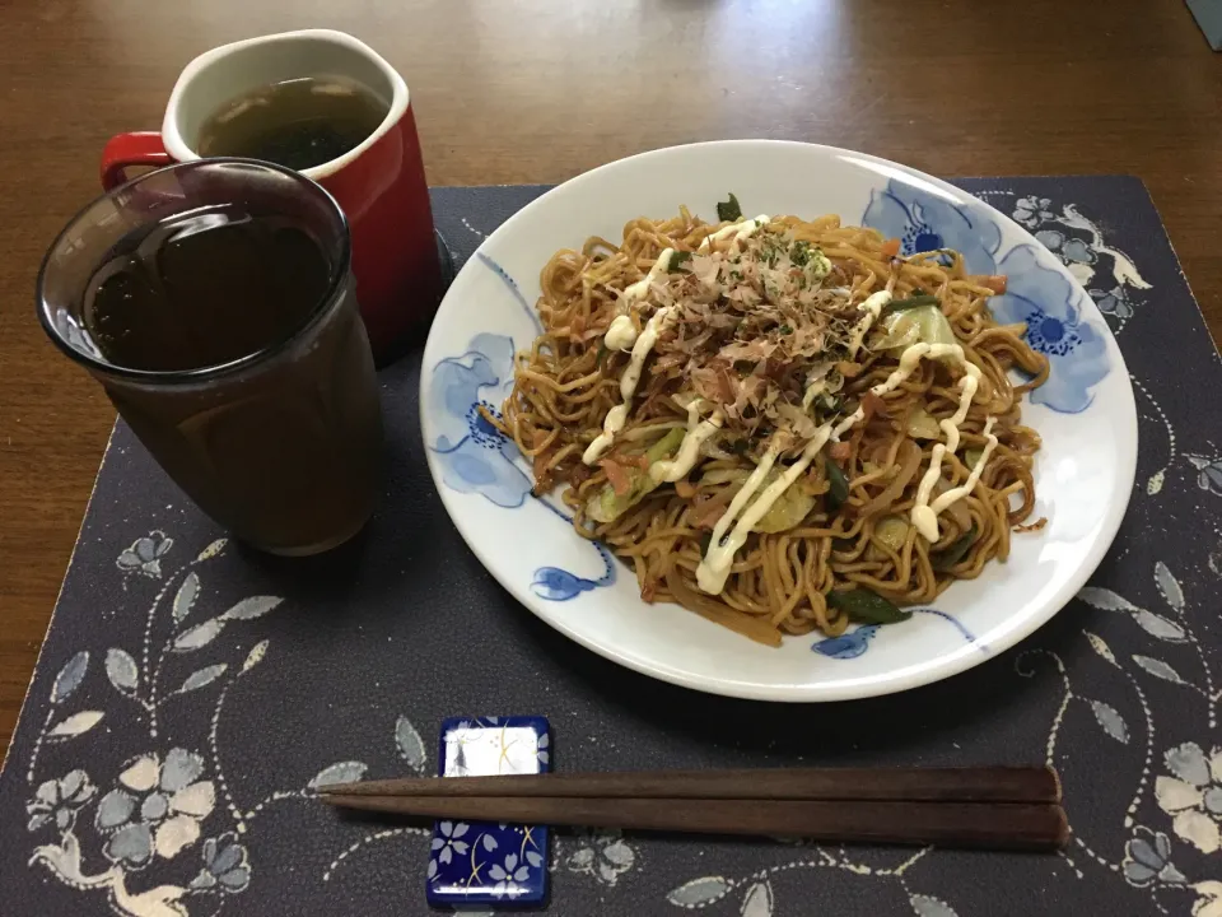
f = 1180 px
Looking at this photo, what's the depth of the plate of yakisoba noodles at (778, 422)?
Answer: About 14.9 in
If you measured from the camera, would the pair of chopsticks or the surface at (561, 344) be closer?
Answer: The pair of chopsticks
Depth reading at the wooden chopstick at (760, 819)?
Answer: About 13.2 in
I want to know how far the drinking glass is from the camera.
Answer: About 13.0 in
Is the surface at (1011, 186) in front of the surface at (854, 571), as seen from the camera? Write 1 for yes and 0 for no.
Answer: 0
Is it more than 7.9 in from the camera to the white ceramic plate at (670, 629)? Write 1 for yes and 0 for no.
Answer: 1
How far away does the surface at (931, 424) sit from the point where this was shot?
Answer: About 15.5 in
